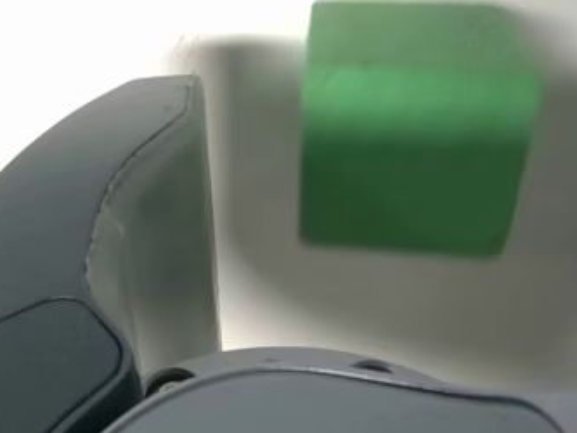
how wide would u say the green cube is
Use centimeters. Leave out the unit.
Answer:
3.9
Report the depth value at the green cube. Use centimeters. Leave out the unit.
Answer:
11.7
